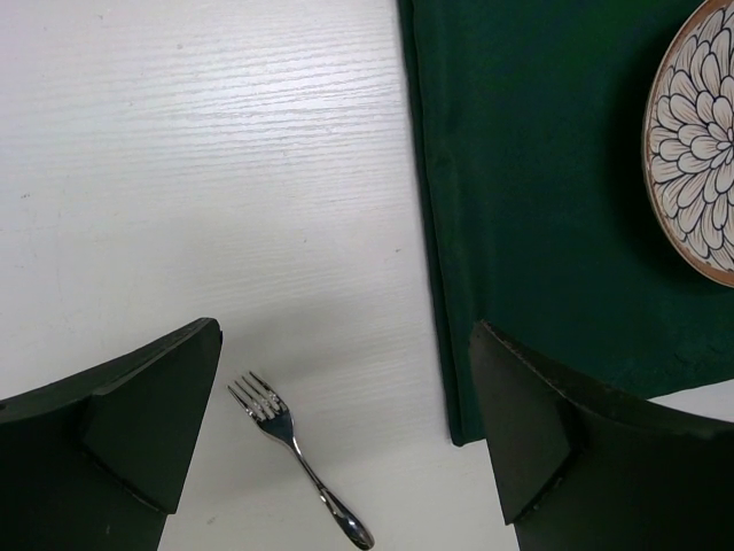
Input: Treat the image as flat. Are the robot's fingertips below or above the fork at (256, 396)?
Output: above
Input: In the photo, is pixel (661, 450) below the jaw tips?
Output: yes
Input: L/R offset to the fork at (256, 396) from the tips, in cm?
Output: left 6.1 cm
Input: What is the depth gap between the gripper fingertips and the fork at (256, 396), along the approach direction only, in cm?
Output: approx. 4.3 cm
